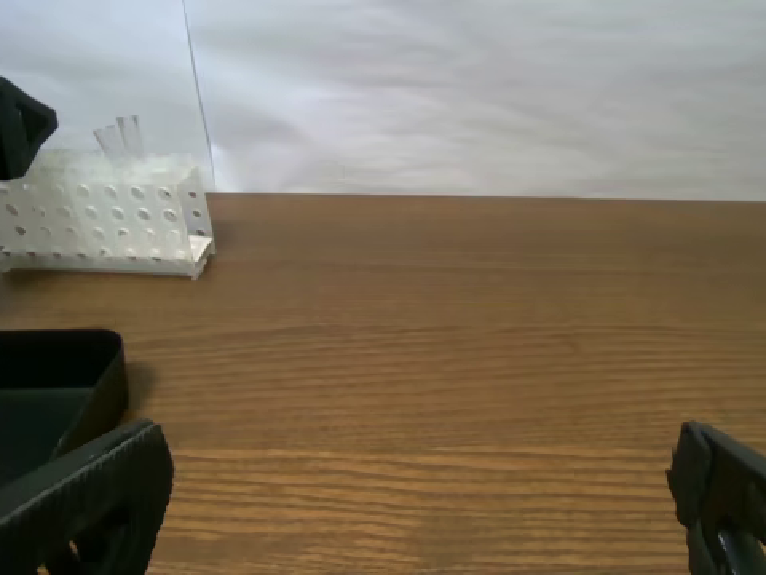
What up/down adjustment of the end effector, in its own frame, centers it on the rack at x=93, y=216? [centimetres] 7.6 down
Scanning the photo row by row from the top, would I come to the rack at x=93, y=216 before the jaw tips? yes
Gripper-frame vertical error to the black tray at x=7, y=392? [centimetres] 14.3 down
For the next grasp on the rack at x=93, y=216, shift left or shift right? left
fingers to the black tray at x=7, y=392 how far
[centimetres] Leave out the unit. 36.0
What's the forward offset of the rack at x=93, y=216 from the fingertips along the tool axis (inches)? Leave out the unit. 13.2
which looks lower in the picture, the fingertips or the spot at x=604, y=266 the fingertips
